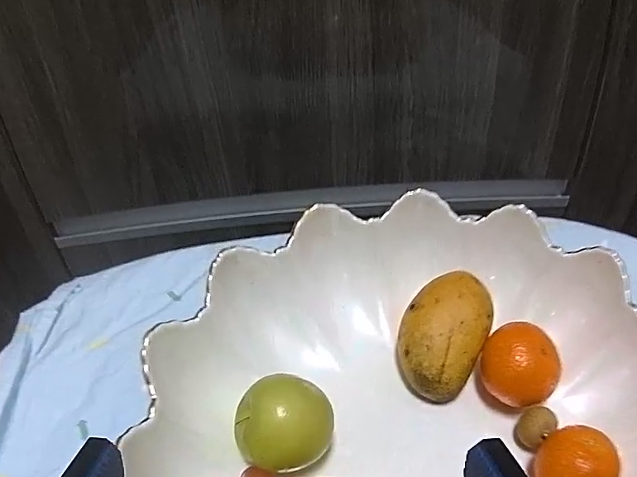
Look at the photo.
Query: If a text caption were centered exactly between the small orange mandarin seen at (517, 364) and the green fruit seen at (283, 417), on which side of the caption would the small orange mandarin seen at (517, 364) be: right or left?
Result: Right
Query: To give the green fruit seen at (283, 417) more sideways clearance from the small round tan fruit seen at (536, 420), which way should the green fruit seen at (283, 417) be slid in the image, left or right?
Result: Left
